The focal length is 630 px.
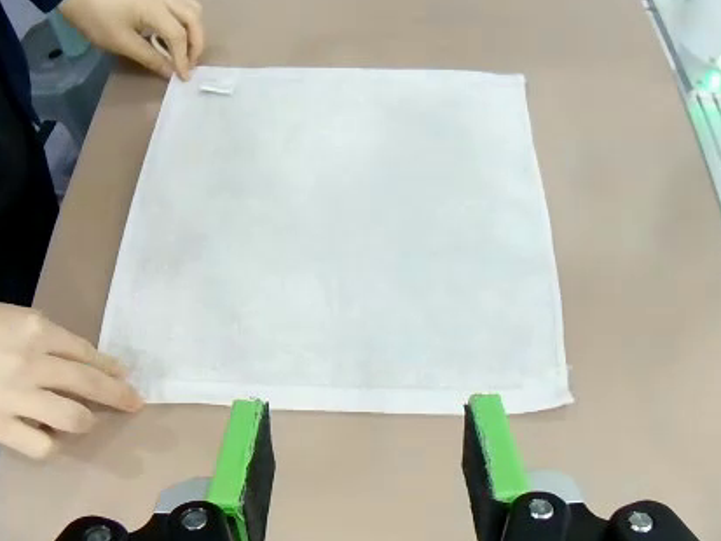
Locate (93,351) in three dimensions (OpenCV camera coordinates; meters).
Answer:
(-0.181, 0.055, 0.403)

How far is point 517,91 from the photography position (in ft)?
1.939

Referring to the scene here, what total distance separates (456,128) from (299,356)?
258 mm

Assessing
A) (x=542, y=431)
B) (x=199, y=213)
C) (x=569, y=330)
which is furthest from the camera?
(x=199, y=213)

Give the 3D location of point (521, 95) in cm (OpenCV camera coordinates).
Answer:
(15.6, -17.1, 58.9)

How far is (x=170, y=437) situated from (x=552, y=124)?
432 millimetres

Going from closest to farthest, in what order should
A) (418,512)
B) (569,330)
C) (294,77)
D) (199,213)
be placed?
(418,512) → (569,330) → (199,213) → (294,77)

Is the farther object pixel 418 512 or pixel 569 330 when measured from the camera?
pixel 569 330

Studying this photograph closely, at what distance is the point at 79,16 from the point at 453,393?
19.17 inches

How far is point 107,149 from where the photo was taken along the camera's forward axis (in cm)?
55.9

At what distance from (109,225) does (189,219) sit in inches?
2.88

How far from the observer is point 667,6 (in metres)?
0.857

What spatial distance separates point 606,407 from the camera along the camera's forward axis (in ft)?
1.440

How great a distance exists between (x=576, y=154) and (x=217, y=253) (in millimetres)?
332

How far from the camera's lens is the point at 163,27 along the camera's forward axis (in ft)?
1.846

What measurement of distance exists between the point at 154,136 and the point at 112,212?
3.40 inches

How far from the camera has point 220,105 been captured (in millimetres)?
579

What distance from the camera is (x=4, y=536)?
0.386m

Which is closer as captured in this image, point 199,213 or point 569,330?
point 569,330

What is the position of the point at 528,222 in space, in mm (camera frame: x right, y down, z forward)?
(140, -40, 517)

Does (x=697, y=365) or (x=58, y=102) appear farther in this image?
(x=58, y=102)

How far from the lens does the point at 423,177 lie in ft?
1.768

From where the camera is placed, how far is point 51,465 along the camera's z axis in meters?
0.415
